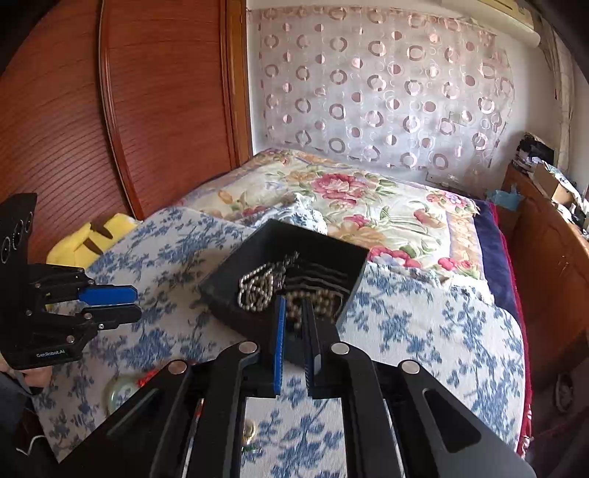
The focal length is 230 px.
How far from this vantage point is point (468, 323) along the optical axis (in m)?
0.207

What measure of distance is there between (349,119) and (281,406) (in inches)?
79.47

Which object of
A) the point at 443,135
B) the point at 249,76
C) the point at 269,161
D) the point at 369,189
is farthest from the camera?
the point at 249,76

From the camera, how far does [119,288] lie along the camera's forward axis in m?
0.156

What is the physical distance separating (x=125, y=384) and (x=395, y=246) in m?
0.796

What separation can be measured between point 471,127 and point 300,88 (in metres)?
1.501

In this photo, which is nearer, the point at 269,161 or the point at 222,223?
the point at 222,223

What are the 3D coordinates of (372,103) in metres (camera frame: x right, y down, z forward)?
(0.646, -1.183, 1.506)

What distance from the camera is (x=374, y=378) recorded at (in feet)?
0.205

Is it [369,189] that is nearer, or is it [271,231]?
[271,231]

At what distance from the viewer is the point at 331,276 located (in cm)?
26.0

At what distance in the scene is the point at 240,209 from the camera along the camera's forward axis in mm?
903

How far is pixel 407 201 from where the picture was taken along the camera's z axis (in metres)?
0.981

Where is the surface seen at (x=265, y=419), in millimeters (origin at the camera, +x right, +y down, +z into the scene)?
(-24, 148, 154)

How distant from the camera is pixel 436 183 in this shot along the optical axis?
5.373ft

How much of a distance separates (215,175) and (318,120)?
3.809ft

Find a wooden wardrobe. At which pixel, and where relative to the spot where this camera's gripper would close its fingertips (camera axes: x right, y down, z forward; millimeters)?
[129, 110], offset (-644, -573, 457)

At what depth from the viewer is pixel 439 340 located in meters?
0.198
